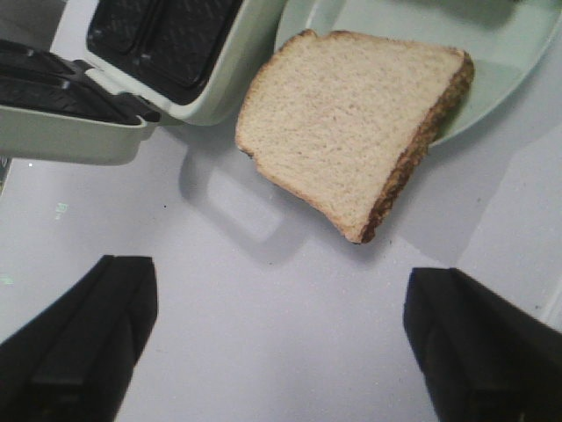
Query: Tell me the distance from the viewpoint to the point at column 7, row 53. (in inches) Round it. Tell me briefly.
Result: From the viewpoint of this photo, the point at column 7, row 53 is 15 inches away.
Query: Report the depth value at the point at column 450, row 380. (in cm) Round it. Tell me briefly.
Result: The depth of the point at column 450, row 380 is 8 centimetres.
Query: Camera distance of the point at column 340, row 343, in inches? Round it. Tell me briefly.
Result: Looking through the camera, the point at column 340, row 343 is about 10 inches away.
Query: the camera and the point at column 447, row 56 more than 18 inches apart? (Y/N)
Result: N
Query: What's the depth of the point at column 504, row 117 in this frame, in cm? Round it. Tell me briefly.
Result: Along the camera's viewing axis, the point at column 504, row 117 is 22 centimetres out.
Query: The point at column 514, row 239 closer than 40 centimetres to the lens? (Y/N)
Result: Y
